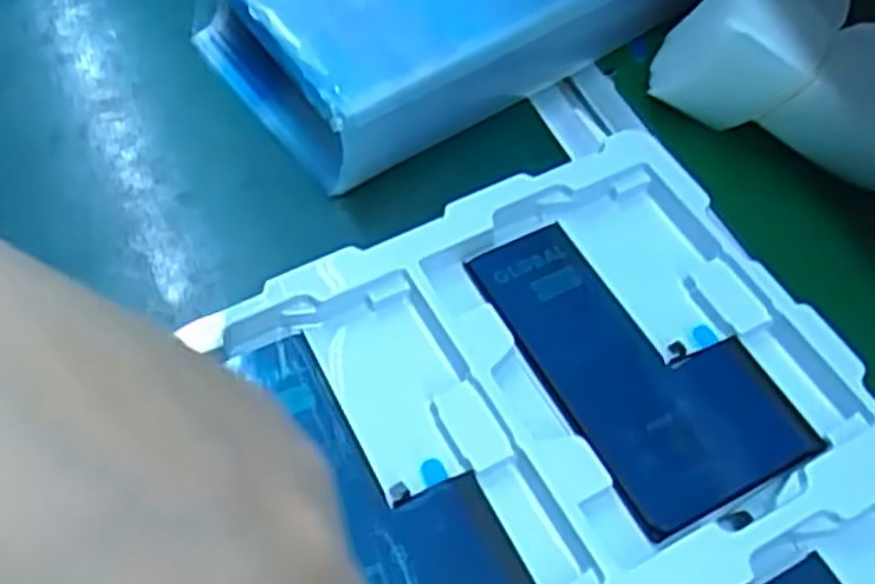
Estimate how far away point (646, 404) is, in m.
0.29
